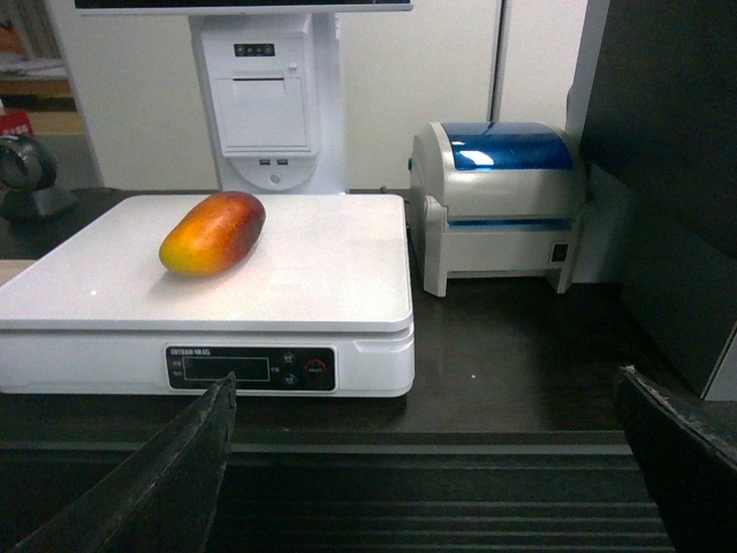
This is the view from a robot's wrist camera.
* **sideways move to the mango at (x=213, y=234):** 148mm left
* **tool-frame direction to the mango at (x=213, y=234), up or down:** down
